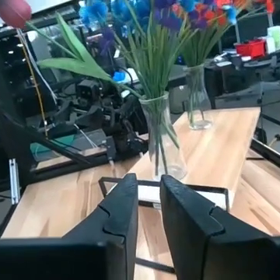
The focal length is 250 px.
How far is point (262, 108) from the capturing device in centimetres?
323.2

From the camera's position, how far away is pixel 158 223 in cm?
54.5

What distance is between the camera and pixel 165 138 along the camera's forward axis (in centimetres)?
39.8

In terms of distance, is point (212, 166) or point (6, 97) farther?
point (6, 97)

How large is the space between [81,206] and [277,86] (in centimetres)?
376.1

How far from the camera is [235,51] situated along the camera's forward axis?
2.574 m

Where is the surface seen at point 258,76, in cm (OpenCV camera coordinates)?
(170.2, -91.2, 367.7)

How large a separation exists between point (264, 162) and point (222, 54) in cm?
231.8

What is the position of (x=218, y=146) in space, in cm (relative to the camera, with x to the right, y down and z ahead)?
(15.0, 1.3, 49.2)

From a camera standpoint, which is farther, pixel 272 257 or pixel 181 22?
pixel 181 22

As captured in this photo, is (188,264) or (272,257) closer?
(272,257)

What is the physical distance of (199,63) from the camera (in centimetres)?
54.4

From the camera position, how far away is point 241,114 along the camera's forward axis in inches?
24.17

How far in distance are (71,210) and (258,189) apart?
46.6 centimetres

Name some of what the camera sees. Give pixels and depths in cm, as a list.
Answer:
- vases (158, 144): 40.2 cm

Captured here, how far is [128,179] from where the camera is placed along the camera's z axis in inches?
3.83

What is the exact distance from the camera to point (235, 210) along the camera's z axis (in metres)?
0.530
